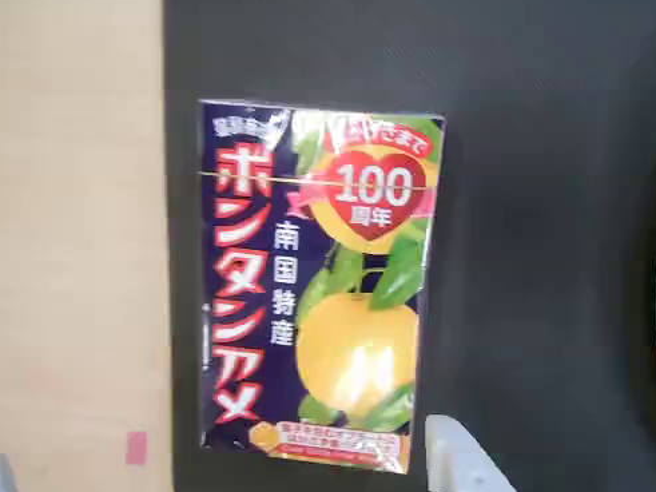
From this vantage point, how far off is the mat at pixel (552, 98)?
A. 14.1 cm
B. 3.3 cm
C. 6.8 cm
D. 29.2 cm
A
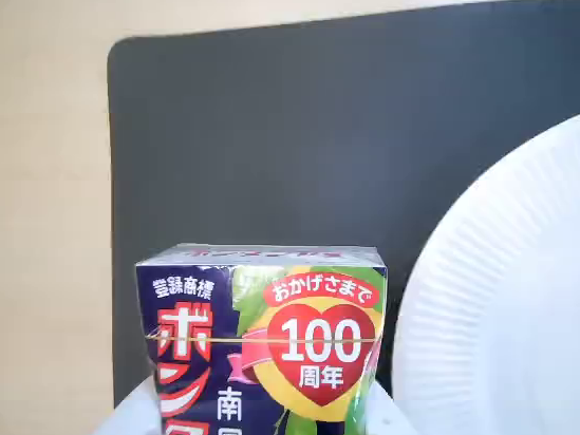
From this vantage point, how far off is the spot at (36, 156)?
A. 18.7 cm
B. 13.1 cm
A
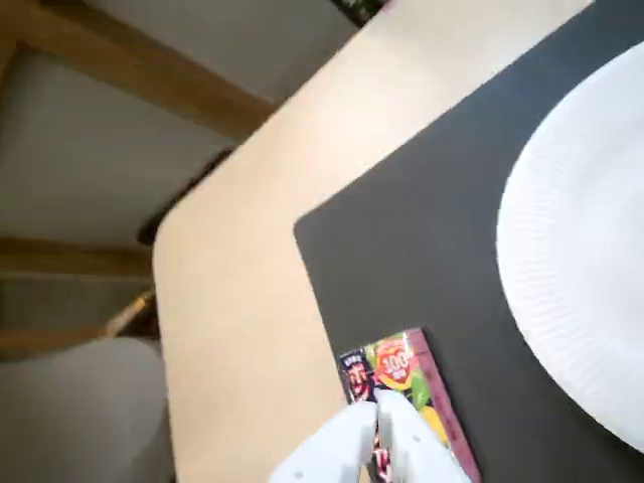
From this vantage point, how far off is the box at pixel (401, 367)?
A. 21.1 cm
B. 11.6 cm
A
